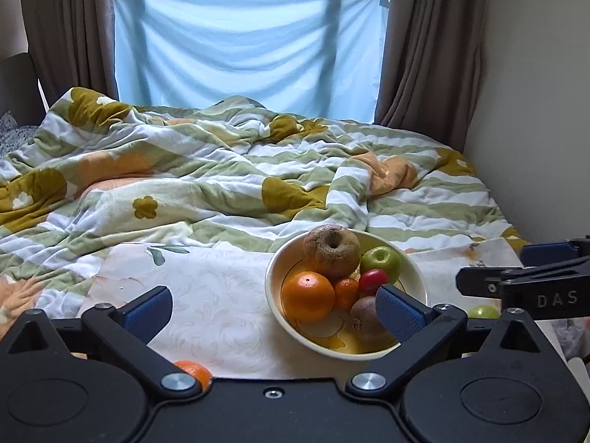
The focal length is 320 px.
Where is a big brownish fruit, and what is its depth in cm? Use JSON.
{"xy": [330, 248], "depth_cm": 37.2}
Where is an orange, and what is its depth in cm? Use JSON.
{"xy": [308, 296], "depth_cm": 32.9}
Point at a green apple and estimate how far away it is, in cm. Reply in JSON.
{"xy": [383, 257], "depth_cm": 37.9}
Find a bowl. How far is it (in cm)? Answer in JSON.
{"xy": [284, 263], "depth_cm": 40.4}
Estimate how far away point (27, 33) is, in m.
1.030
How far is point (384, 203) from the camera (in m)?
0.895
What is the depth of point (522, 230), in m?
0.901
